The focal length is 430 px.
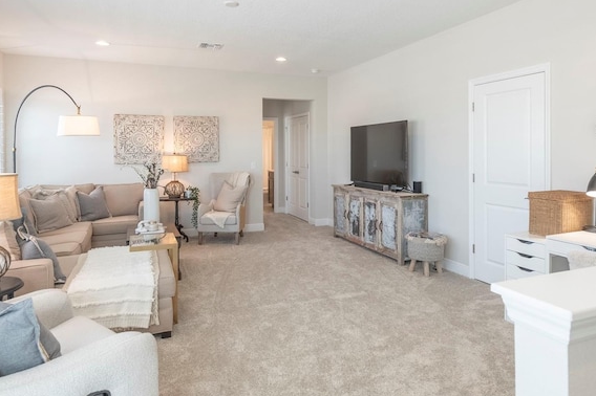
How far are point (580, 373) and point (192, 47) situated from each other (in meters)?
5.30

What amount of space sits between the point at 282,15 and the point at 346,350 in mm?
3023

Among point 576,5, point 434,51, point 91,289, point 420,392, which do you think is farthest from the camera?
point 434,51

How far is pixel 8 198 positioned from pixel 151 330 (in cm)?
119

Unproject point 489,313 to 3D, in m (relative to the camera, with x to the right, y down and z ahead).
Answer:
(1.51, 0.92, 3.35)

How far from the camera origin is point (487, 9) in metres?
3.93

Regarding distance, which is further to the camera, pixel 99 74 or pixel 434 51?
pixel 99 74

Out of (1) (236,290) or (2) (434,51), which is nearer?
(1) (236,290)

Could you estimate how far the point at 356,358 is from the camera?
2643 millimetres

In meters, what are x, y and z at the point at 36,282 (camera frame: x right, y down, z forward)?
(-1.64, 0.53, 2.69)

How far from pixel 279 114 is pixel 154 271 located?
659cm

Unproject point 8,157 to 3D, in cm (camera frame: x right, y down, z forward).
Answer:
(-382, -53, 564)

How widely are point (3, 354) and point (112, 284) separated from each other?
55.5 inches

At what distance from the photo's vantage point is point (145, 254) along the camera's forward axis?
3.44 m

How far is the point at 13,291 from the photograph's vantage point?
2392 millimetres

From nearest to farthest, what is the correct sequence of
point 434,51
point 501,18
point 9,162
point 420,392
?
point 420,392 < point 501,18 < point 434,51 < point 9,162

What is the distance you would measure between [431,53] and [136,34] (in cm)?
328

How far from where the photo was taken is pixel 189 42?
4.99 meters

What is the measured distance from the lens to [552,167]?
352 cm

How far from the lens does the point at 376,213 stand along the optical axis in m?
5.31

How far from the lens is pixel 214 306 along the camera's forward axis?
3.59 meters

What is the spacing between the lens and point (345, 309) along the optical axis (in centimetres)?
349

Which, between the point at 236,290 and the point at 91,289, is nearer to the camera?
the point at 91,289
